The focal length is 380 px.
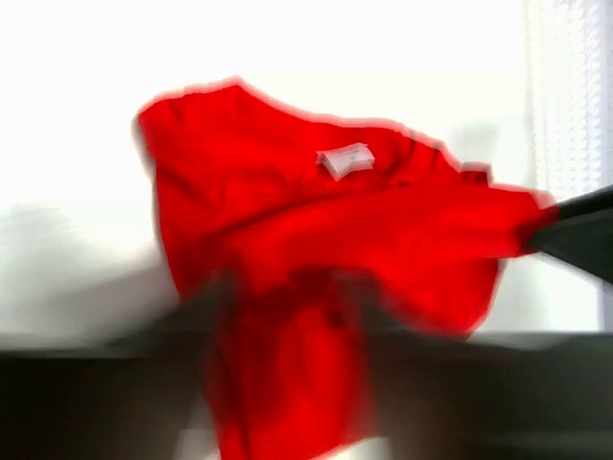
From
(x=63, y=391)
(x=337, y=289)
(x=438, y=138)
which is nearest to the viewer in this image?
(x=63, y=391)

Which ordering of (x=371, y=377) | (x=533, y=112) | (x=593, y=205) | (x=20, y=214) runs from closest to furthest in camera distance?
(x=371, y=377)
(x=20, y=214)
(x=593, y=205)
(x=533, y=112)

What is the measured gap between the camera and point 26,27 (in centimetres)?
15.7

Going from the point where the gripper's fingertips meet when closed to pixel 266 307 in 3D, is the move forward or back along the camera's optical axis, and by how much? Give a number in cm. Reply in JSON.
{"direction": "forward", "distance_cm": 3.8}

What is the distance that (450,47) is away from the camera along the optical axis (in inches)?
12.95

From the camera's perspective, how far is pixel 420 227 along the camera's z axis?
21.6 cm

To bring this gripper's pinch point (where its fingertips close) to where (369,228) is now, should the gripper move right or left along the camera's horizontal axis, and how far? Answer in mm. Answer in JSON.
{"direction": "right", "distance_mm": 44}

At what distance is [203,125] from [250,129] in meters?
0.027

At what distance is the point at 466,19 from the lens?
340 millimetres

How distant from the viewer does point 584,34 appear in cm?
49.7

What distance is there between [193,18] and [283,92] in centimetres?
6.3

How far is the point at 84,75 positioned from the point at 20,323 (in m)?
0.114

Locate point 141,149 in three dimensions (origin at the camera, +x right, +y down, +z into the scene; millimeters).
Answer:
(-79, -42, 186)

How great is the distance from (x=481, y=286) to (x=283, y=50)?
0.201 metres

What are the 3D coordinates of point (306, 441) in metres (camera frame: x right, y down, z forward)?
(0.004, 0.110, 0.199)

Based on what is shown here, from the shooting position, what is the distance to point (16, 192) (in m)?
0.158

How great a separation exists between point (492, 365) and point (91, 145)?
0.186 m

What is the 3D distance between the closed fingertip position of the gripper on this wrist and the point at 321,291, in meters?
0.053

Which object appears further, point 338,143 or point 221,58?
point 338,143

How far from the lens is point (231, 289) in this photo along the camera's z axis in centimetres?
15.1

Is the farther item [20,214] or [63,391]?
[20,214]

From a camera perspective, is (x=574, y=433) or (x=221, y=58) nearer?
(x=574, y=433)

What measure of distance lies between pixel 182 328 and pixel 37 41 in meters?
0.151

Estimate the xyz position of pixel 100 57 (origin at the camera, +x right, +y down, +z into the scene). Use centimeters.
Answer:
(-9.3, -8.2, 17.3)

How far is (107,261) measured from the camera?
7.08 inches

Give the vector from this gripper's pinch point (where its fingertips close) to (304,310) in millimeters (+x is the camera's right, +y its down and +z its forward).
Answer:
(8, 22, 43)

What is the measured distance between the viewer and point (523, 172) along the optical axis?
42.0 cm
